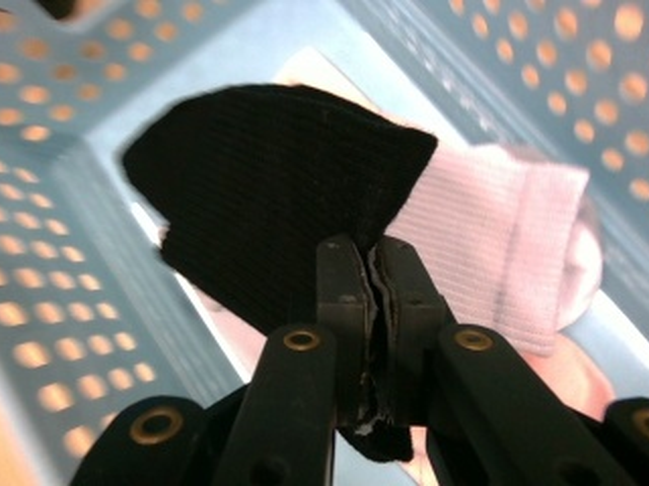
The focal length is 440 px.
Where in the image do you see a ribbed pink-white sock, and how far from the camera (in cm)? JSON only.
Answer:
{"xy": [503, 244], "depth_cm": 16.1}

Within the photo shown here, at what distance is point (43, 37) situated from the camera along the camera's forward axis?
16.6 centimetres

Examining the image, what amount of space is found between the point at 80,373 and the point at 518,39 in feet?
0.646

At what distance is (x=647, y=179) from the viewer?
0.157 metres

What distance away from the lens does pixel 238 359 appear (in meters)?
0.189

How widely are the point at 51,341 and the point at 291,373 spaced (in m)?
0.113

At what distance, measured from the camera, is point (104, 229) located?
0.205m

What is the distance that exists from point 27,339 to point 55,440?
0.034 m

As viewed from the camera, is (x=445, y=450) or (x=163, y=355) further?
(x=163, y=355)

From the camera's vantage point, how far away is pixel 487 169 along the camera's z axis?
17.0 centimetres

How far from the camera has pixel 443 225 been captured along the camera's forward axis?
16.7cm

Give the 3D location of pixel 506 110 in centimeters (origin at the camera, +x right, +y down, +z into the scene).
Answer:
(7.9, -5.8, 19.1)

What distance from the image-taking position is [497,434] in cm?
5.2

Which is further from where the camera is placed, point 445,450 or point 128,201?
point 128,201

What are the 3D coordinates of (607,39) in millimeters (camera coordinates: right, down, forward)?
(88, -64, 137)

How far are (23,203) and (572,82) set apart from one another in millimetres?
218

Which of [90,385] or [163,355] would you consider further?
[163,355]

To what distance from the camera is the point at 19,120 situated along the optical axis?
0.186 metres
